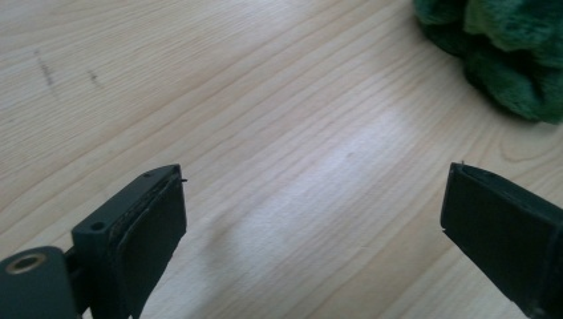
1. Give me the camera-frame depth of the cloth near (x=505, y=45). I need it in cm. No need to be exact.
12 cm
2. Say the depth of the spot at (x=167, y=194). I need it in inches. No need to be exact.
3 in
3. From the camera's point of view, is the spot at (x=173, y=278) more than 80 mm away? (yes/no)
yes
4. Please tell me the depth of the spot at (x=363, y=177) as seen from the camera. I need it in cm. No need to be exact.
14 cm
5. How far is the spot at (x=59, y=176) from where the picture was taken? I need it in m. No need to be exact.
0.14 m
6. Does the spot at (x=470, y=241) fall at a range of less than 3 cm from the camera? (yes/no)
no
